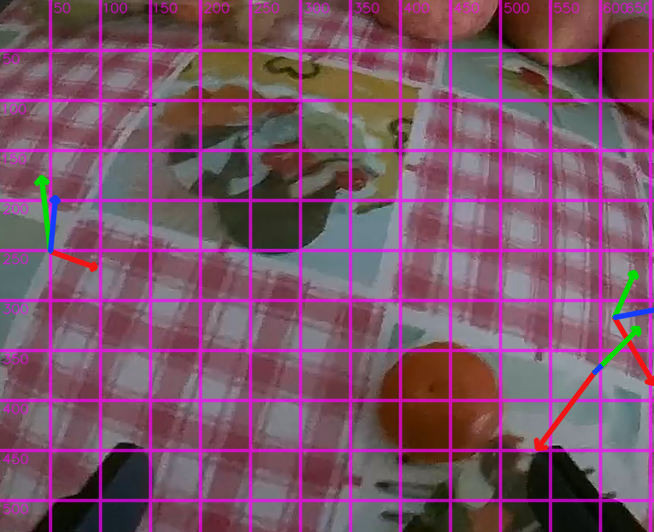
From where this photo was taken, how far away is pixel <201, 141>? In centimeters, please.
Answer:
~18.6 cm.
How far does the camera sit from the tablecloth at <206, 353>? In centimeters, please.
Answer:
~14.8 cm.
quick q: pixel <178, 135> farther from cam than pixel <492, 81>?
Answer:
No.
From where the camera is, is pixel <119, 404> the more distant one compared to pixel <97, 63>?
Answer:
No.
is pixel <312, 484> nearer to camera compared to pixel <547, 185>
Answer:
Yes.
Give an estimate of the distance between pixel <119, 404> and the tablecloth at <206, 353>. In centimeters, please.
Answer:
~3.4 cm.
